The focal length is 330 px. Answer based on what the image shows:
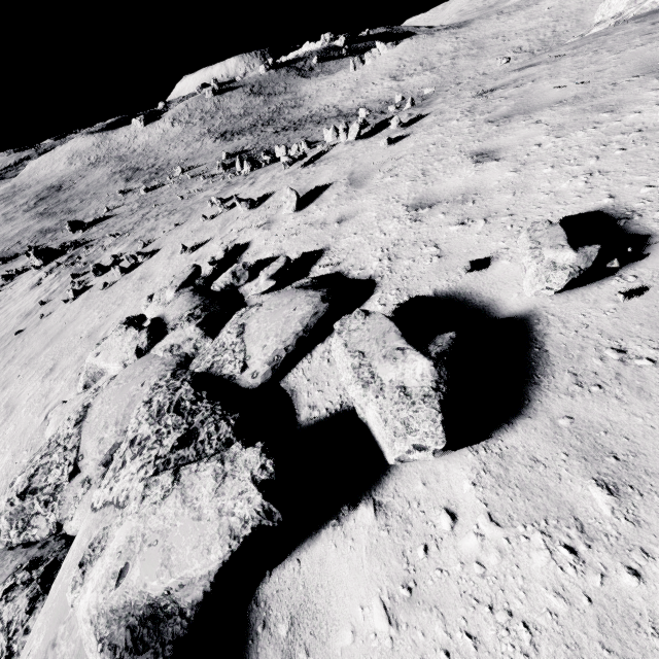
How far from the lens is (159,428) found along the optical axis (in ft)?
9.80

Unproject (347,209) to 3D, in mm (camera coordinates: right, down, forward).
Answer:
(292, -1944, 5340)

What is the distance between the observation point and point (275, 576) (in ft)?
6.54

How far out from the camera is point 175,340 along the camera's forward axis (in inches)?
165

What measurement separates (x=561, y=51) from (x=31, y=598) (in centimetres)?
1073

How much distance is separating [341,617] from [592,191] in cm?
367

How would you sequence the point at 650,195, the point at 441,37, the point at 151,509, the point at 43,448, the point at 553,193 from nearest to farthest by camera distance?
the point at 151,509
the point at 650,195
the point at 553,193
the point at 43,448
the point at 441,37

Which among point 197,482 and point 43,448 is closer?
point 197,482

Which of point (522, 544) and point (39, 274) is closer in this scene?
point (522, 544)

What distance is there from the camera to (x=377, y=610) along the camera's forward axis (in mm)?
1621

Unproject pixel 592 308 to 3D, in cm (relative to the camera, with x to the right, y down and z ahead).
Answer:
(168, -14, 211)

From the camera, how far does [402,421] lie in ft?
6.25

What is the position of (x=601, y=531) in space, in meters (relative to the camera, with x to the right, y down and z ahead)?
(1.16, 0.87, 1.41)

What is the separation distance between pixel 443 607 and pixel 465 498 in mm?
487

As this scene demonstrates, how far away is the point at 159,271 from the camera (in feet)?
29.2

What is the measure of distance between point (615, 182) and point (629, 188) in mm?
166

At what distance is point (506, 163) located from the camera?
3885mm

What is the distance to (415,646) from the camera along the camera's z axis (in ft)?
4.82

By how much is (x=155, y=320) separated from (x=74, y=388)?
2.24 m

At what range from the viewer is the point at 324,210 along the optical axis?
5.82 m

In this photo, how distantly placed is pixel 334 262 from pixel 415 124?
4.74 m

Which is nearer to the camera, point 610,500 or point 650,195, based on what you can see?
point 610,500

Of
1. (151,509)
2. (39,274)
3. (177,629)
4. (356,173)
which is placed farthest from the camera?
(39,274)
